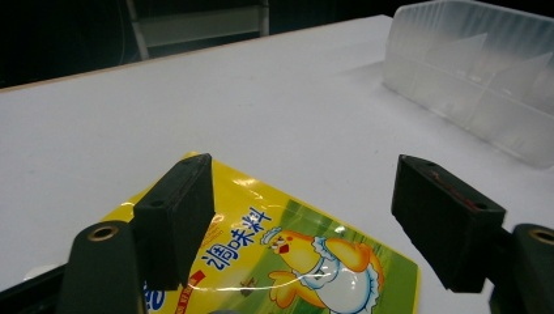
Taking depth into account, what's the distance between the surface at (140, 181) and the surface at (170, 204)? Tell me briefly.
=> I'd say 20.3 cm.
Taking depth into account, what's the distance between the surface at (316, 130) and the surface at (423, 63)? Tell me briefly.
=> I'd say 14.6 cm.
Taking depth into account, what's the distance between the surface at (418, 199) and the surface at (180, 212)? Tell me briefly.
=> I'd say 7.0 cm.
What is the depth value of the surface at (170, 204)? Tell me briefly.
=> Roughly 6.7 cm from the viewpoint.
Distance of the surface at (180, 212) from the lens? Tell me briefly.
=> Estimated at 7.1 cm.
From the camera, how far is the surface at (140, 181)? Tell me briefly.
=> 24.6 cm or so.
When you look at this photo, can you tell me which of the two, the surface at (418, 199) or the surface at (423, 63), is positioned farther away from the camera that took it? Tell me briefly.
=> I'd go with the surface at (423, 63).
